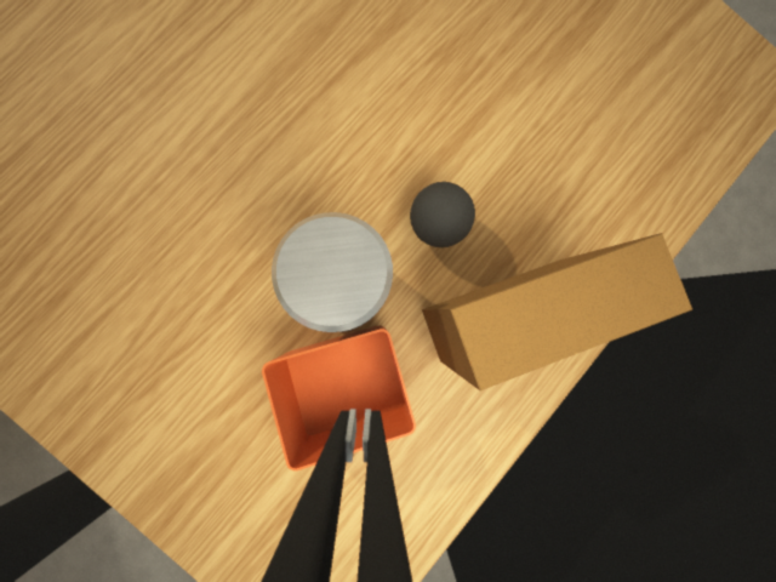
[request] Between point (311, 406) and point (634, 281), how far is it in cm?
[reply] 26.7
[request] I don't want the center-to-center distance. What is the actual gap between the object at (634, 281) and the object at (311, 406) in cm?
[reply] 3.8
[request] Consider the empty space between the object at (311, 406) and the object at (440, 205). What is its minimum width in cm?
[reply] 8.3
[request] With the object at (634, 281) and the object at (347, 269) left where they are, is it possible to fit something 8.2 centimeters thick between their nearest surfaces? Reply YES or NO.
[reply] NO.
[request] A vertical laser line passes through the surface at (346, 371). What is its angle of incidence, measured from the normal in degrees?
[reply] 0
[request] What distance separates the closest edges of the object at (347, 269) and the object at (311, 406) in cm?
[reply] 0.8
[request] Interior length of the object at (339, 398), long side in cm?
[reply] 9.4
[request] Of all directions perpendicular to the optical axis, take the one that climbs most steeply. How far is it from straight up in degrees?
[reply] 85
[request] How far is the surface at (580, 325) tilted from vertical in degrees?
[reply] 90
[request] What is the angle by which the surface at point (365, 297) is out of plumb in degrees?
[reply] 90
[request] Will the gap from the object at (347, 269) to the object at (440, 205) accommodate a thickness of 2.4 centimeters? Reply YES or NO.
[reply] YES.
